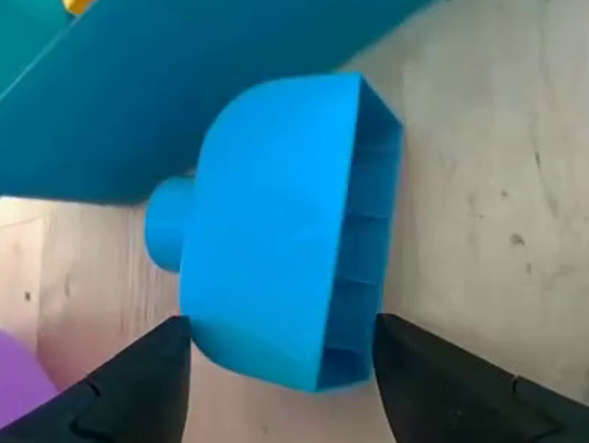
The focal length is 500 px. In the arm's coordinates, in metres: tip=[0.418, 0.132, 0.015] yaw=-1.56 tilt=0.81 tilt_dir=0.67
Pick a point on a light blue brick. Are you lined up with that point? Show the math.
Light blue brick: at (290, 228)
Going straight down, the gripper lands at: (278, 331)
Gap right in the image ≈ 0.010 m
Gap up in the image ≈ 0.018 m
Image right, in the arm's axes = (cos(yaw), sin(yaw)) = (cos(-1.56), sin(-1.56)) = (0.011, -1.000)
Image up, in the arm's axes = (-sin(yaw), cos(yaw)) = (1.000, 0.011)
Move = gap right × image right + gap up × image up = 0.010 × (0.011, -1.000) + 0.018 × (1.000, 0.011) = (0.018, -0.010) m
Goal = tip + move = (0.418, 0.132) + (0.018, -0.010) = (0.436, 0.122) m
Distance to move = √(0.018² + (-0.010)²) = 0.021 m
Lined up (within 0.02 m)? 0.021 ≥ 0.02, so no
